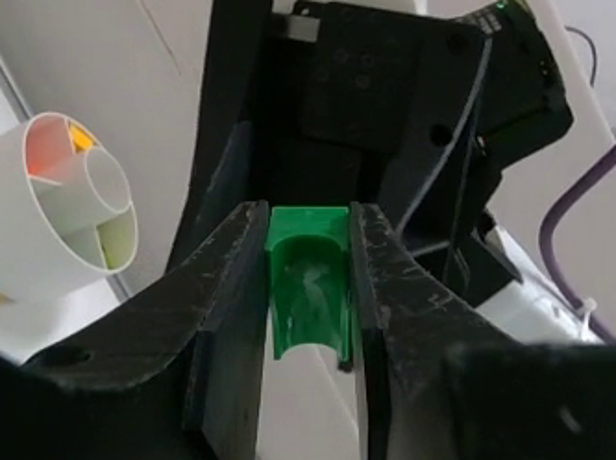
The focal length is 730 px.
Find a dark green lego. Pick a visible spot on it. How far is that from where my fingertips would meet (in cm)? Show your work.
Where the fingertips would meet: at (306, 216), depth ~ 14.9 cm
Dark green lego: at (308, 283), depth ~ 13.7 cm
Ahead = object depth - fingertip depth = 13.7 - 14.9 = -1.2 cm
Right of the fingertips ~ 0.1 cm
Down from the fingertips ~ 1.1 cm
Straight-line distance = sqrt(ahead**2 + right**2 + down**2) = sqrt((-1.2)**2 + 0.1**2 + 1.1**2) = 1.6 cm
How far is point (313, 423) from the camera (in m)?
0.879
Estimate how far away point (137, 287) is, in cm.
84.9
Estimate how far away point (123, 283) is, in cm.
83.1
